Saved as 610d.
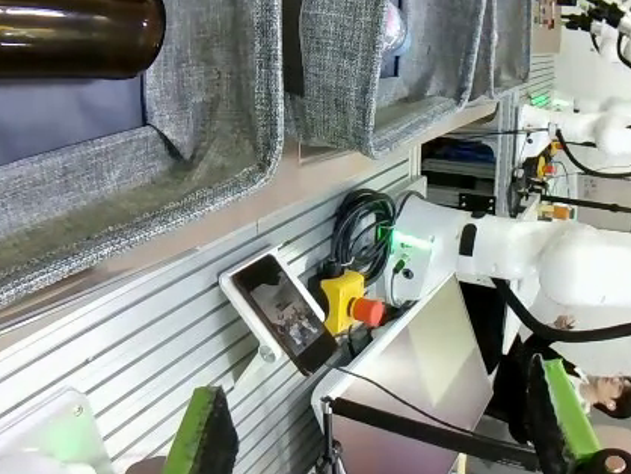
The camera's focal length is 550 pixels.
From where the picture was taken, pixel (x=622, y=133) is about 66 in away.
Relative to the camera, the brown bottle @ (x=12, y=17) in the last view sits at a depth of 8 in.
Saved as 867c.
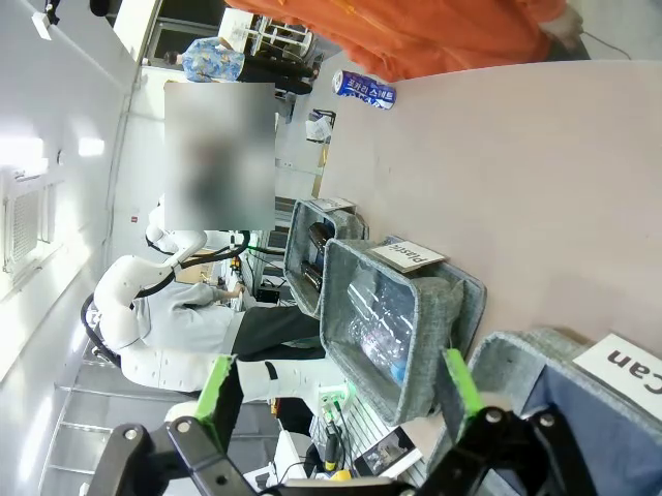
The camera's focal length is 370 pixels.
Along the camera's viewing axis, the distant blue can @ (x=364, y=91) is 28 in out.
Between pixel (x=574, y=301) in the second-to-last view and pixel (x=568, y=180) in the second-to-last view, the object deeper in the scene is pixel (x=568, y=180) in the second-to-last view.
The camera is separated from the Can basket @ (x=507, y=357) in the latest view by 15 in.
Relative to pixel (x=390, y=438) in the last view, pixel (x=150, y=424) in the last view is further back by 102 in.
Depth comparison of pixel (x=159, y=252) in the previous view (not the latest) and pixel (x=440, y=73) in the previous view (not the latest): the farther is pixel (x=440, y=73) in the previous view (not the latest).
